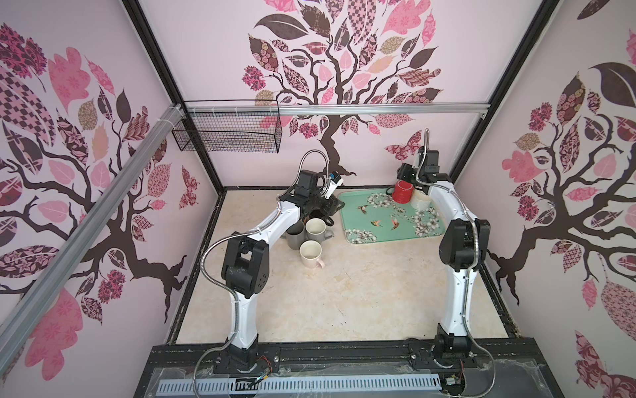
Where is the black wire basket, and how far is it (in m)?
(260, 121), 0.954 m
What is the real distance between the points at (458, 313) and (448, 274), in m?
0.107
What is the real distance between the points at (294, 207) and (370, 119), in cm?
57.5
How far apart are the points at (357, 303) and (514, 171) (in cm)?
73.3
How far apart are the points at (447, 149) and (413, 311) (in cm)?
76.5
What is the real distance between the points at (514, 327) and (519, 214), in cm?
40.4
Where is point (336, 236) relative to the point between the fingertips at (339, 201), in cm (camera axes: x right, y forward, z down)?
-0.3, 11.7, 15.1
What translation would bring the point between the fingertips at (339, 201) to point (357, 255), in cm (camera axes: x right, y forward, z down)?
8.2, 6.4, 22.0
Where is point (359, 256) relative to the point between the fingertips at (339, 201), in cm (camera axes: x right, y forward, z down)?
9.0, 6.2, 22.7
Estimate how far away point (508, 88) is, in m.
0.872
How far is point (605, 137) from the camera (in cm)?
58.1
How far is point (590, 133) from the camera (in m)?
0.613
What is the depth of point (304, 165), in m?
0.743
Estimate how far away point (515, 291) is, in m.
0.867
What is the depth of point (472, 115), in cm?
101.3
